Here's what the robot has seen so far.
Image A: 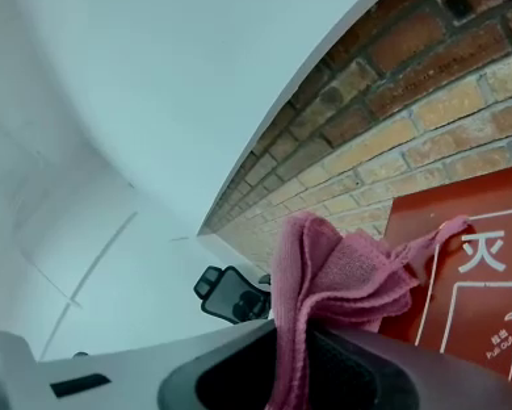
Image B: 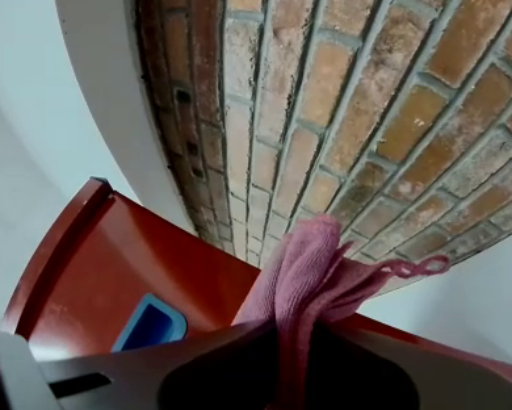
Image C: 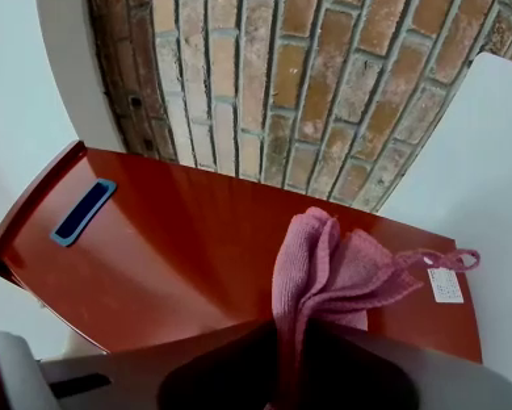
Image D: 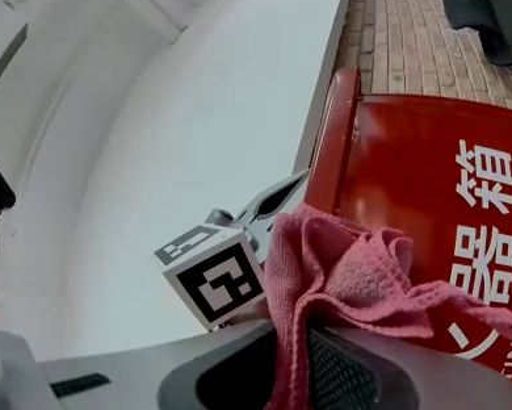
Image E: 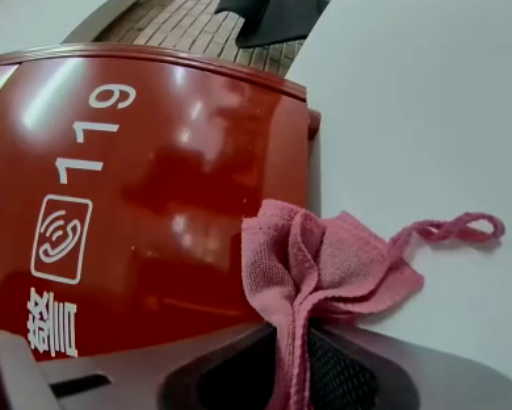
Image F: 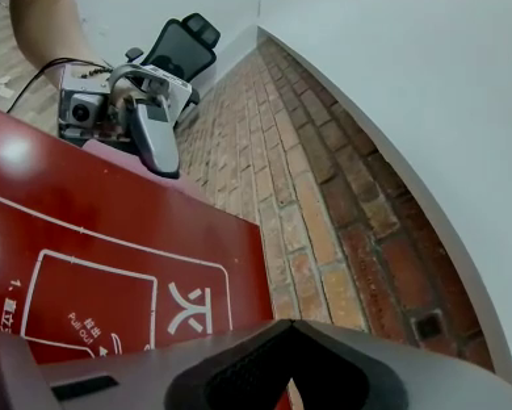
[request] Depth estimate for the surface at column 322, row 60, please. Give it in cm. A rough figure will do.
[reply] 40 cm
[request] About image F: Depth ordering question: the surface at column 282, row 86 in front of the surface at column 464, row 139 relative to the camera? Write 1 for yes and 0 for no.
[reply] 0
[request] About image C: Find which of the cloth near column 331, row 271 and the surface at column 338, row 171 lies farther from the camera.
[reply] the surface at column 338, row 171
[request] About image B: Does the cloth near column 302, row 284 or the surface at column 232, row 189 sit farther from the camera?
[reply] the surface at column 232, row 189
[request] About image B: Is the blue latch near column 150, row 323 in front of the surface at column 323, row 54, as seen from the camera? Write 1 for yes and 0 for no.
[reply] 1
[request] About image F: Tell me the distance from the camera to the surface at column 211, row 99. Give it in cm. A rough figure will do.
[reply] 173 cm
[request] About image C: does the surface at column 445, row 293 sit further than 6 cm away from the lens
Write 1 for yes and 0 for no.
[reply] 1
